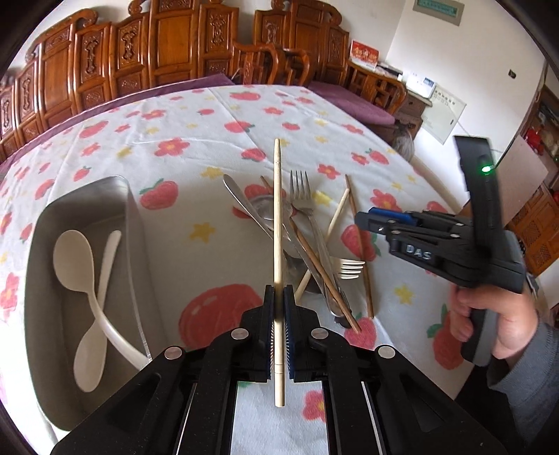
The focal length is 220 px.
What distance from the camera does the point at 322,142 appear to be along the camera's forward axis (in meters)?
0.355

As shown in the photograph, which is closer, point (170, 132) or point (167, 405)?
point (167, 405)

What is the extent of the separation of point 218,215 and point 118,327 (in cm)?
14.9

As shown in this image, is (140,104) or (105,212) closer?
(105,212)

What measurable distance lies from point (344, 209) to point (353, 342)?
15.9 centimetres

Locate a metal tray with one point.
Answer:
[87, 196]

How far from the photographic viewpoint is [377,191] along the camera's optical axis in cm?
29.8

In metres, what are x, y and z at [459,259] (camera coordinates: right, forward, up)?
(0.119, 0.104, -0.014)

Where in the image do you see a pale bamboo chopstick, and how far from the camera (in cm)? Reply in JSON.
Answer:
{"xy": [278, 217], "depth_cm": 13.6}

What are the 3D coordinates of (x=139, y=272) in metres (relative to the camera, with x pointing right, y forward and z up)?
(-0.101, 0.131, -0.025)

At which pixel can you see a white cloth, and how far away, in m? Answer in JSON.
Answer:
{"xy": [196, 140], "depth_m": 0.295}

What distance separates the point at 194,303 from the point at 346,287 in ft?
0.454

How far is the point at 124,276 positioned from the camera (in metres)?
0.157

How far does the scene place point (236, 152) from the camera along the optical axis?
0.289 metres

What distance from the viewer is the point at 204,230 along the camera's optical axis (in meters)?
0.204

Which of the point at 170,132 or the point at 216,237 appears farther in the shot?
the point at 170,132

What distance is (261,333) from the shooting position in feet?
0.245

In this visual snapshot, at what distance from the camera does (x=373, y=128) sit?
920 mm

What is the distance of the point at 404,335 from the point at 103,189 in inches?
13.05

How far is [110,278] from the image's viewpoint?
0.152 m
